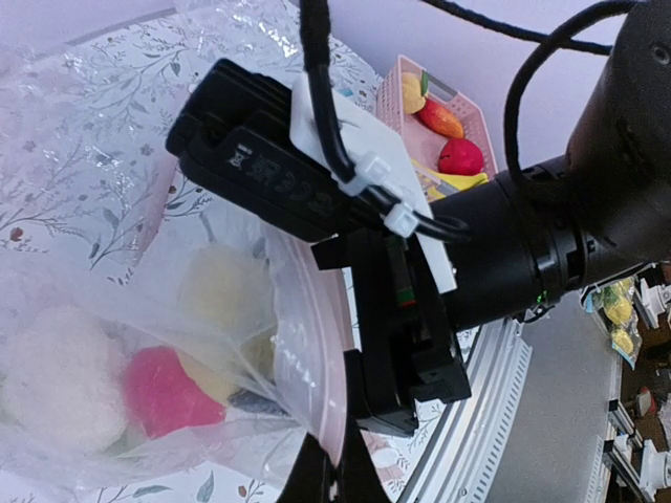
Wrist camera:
Determine the additional camera distance of the spot at 216,469 over the red fruit at 163,389. Give it in mm. Answer: It's 38 mm farther away.
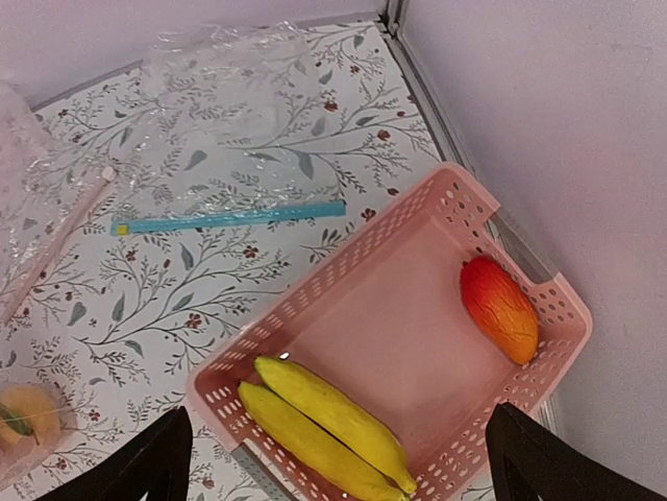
Determine the additional camera distance of the spot at 179,283 over the banana at 324,419. Give it in mm. Answer: It's 69 mm farther away.
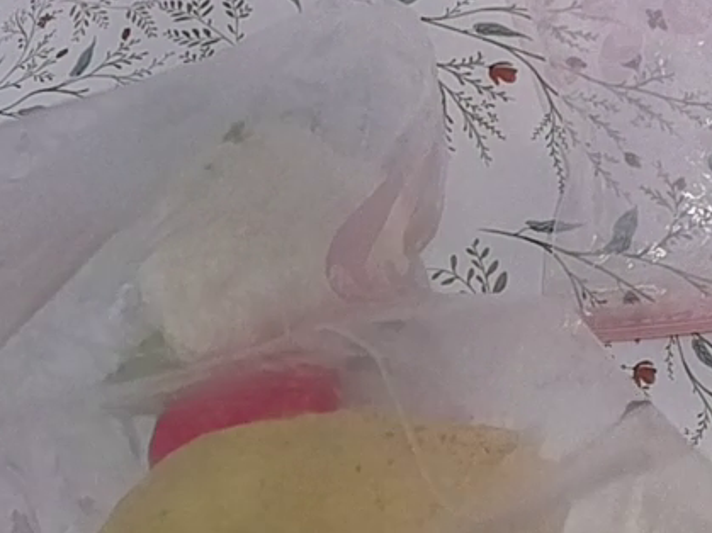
Determine the additional camera distance of the spot at 155,107 over the spot at 689,413. Give it in mm. Answer: It's 79 mm farther away.
